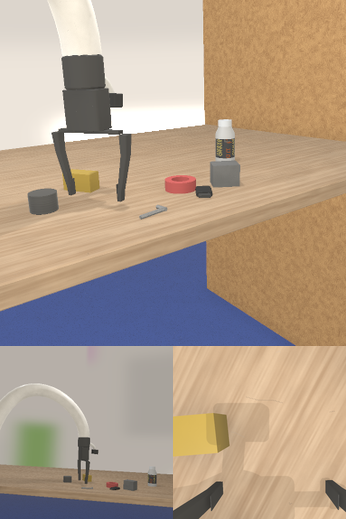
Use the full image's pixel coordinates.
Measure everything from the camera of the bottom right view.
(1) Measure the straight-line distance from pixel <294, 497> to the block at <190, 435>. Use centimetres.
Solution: Roughly 10.8 centimetres.
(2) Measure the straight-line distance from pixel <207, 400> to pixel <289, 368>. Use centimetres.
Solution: Roughly 8.1 centimetres.
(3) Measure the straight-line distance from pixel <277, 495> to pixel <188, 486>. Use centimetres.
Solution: Roughly 8.6 centimetres.
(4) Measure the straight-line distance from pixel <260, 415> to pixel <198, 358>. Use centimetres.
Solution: Roughly 7.6 centimetres.
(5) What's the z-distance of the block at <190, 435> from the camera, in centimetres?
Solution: Roughly 11.8 centimetres.
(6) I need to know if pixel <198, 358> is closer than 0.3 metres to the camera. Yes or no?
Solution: Yes.
